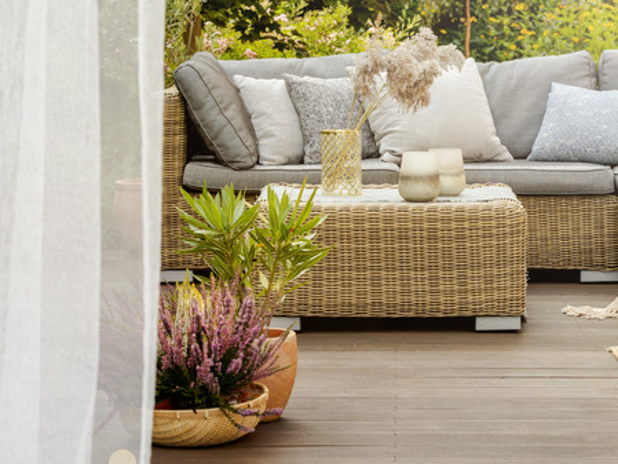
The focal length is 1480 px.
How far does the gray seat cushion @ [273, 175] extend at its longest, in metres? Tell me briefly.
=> Roughly 0.71 m at its longest.
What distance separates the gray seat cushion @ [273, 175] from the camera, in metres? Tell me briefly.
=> 4.85 m from the camera.
